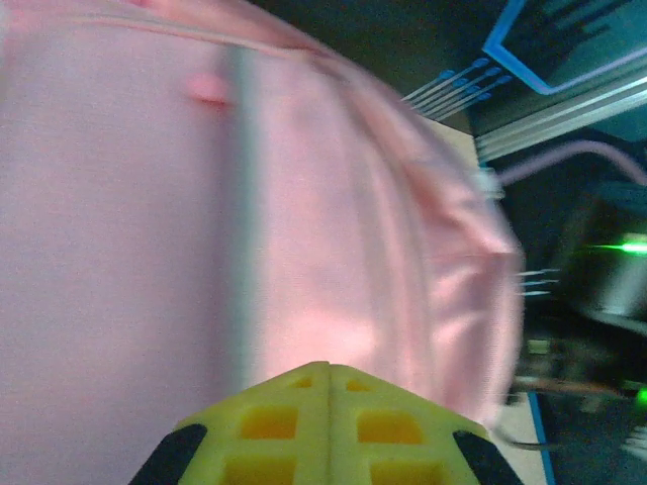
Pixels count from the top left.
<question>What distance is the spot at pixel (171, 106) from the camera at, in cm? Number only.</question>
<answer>24.3</answer>
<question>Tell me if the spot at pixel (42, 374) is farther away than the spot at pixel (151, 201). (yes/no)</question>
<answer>No</answer>
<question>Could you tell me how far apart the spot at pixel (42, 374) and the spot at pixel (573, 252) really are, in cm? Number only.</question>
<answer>26.7</answer>
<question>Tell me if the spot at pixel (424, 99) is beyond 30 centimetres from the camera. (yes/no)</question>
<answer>Yes</answer>
